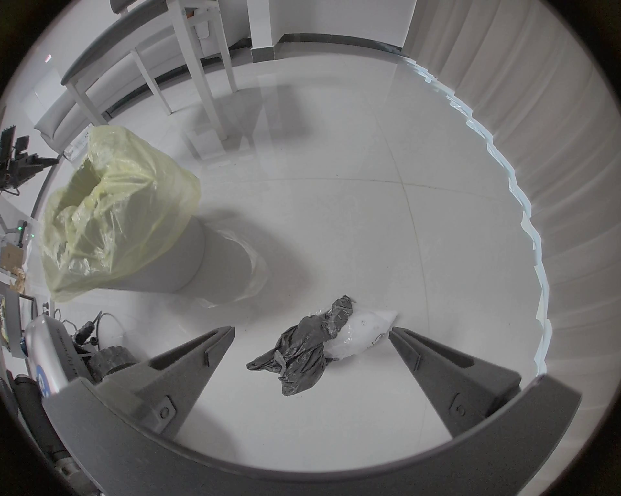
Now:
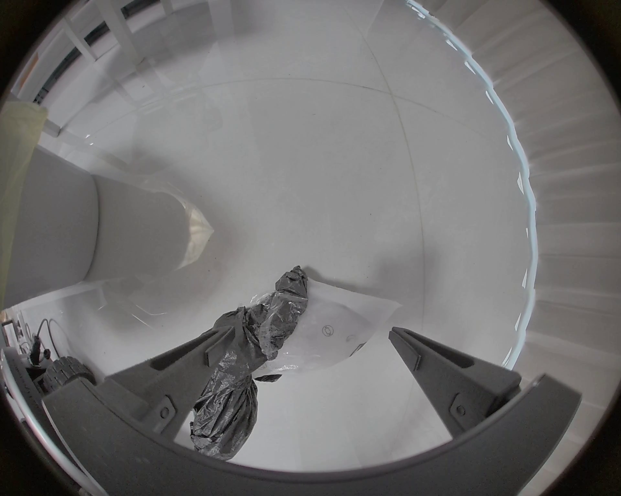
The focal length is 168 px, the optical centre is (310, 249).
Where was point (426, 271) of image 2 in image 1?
[428, 304]
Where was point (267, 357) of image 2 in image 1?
[332, 336]
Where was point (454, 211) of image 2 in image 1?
[450, 261]
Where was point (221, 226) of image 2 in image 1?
[300, 270]
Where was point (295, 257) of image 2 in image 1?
[343, 291]
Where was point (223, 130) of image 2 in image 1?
[301, 213]
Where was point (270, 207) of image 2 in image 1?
[329, 261]
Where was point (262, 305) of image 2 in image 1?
[326, 314]
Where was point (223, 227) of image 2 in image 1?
[302, 270]
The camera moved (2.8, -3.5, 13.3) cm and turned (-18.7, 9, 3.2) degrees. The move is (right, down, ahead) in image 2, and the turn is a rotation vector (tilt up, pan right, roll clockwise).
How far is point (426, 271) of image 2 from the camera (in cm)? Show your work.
Match in image 1: (428, 304)
Lens distortion: too large to triangulate
Depth by eye ≈ 21.3 cm
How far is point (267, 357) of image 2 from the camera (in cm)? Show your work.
Match in image 1: (332, 336)
Lens distortion: too large to triangulate
Depth by eye ≈ 10.7 cm
